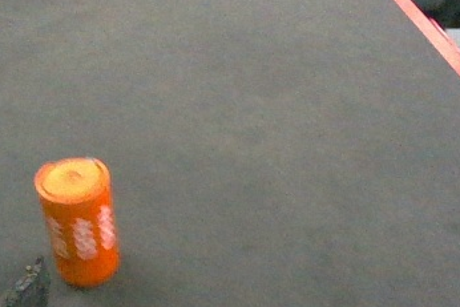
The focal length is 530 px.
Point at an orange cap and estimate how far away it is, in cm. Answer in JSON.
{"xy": [77, 222], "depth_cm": 32.7}
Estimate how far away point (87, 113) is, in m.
0.55
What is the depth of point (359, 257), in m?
0.39
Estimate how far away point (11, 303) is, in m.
0.09
